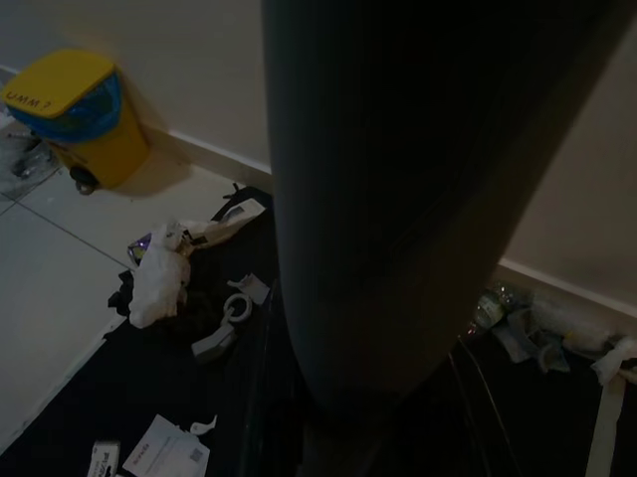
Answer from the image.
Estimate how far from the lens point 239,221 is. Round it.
Roughly 0.71 metres

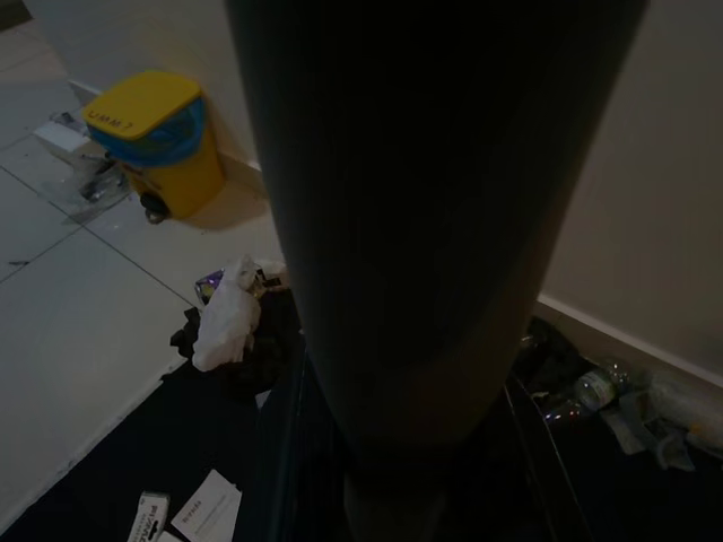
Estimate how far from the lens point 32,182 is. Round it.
Roughly 0.99 metres

